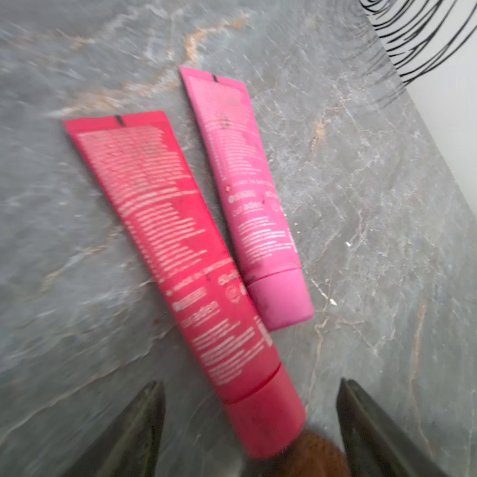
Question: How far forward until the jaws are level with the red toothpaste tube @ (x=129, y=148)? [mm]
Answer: The red toothpaste tube @ (x=129, y=148) is 61 mm ahead.

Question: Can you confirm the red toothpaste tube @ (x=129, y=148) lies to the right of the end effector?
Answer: no

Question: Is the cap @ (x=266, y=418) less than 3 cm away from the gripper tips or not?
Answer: yes

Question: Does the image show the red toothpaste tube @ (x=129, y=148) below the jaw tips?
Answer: No.

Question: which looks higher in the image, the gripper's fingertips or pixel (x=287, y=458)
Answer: The gripper's fingertips are higher in the image.

